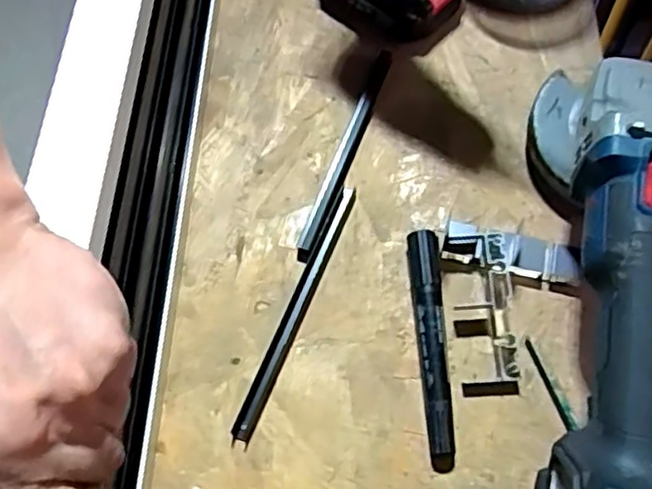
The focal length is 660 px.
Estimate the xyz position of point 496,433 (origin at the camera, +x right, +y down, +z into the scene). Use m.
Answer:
(0.102, 0.113, 0.392)

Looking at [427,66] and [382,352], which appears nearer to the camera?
[382,352]

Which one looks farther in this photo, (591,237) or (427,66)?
(427,66)

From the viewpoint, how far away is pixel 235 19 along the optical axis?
548mm

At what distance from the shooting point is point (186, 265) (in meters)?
0.45

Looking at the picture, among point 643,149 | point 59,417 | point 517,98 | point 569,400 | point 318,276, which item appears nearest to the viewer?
point 59,417

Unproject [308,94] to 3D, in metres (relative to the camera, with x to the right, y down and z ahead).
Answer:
(-0.013, -0.116, 0.508)

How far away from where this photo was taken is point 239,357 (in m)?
0.42

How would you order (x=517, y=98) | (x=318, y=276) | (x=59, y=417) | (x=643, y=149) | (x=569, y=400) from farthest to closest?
(x=517, y=98)
(x=318, y=276)
(x=569, y=400)
(x=643, y=149)
(x=59, y=417)

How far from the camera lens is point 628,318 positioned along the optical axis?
0.33m

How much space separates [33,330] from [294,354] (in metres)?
0.19

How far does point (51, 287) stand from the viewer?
0.27 m

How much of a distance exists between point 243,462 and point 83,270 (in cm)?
17.5

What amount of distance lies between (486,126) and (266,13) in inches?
8.22

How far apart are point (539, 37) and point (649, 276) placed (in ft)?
0.86

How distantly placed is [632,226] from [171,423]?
0.29 m

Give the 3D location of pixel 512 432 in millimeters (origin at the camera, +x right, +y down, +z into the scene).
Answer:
(112, 112, 391)

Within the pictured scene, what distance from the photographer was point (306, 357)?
0.42m

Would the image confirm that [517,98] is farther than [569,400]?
Yes

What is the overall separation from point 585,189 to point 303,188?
19.3 cm

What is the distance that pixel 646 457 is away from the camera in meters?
0.30

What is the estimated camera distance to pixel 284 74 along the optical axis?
0.52m

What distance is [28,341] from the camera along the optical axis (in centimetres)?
25.3
